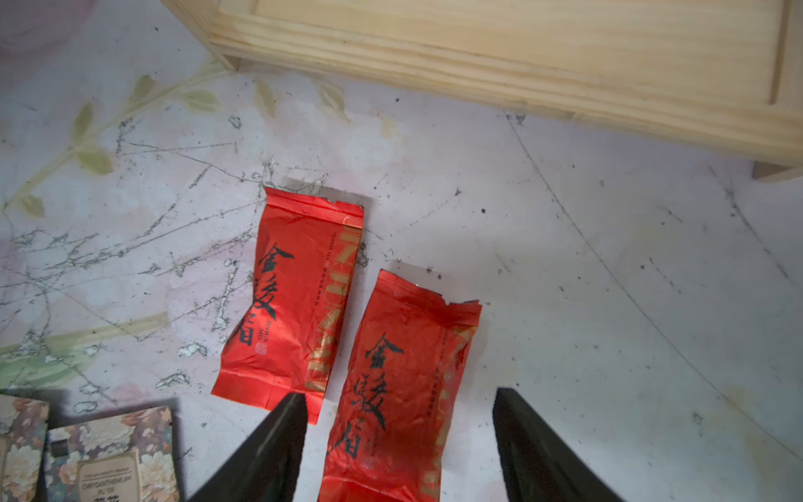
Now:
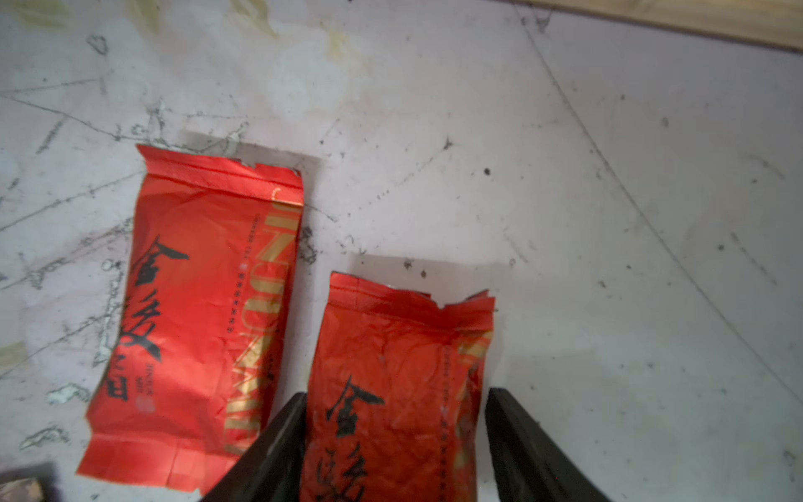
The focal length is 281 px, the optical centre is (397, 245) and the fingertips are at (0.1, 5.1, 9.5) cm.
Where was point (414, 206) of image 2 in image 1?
[434, 231]
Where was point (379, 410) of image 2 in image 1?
[399, 356]
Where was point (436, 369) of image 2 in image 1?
[438, 340]
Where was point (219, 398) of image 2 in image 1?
[306, 347]
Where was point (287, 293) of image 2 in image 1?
[350, 284]
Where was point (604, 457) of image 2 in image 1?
[564, 411]
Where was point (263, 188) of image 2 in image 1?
[338, 216]
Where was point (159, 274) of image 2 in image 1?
[276, 266]
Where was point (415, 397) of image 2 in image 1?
[422, 353]
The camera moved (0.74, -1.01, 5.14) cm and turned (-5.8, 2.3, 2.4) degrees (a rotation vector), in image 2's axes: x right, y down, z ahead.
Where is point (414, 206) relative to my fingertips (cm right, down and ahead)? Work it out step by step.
Same point in image 1: (434, 231)
Lens distortion: small
Without the rotation = (434, 231) rotated by (5.8, -2.3, -2.4) degrees = (422, 201)
Shift in x = 422 − 414 = 8 px, too small to triangulate
Estimated depth ≈ 10.2 cm
Right of the camera = (x − centre x) × depth ÷ focal length = (414 − 397) × 10.2 ÷ 281 = 0.6 cm
Down from the camera = (y − centre y) × depth ÷ focal length = (206 − 245) × 10.2 ÷ 281 = -1.4 cm
Offset = (right, down, depth) − fingertips = (0.6, -1.4, 10.2) − (0.1, 5.1, 9.5) = (0.5, -6.5, 0.7) cm
Would closing now pinch that exact spot? no
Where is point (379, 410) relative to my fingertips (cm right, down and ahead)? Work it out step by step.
Same point in image 1: (399, 356)
Lens distortion: small
Without the rotation = (399, 356) rotated by (5.8, -2.3, -2.4) degrees = (392, 324)
Shift in y = 324 − 410 = -86 px
Pixels from centre = 324 − 245 = 79 px
Depth = (focal length × move down − pixels from centre × move ahead) ÷ shift = (281 × (-1.01) − 79 × 5.14) ÷ (-86) = (-283.81 − 406.06) ÷ (-86) = -689.87 ÷ (-86) = 8.0 cm
Right of the camera ≈ -0.5 cm
Down from the camera ≈ 4.4 cm
Offset = (right, down, depth) − fingertips = (-0.5, 4.4, 8.0) − (0.1, 5.1, 9.5) = (-0.6, -0.7, -1.5) cm
Would closing now pinch that exact spot? maybe
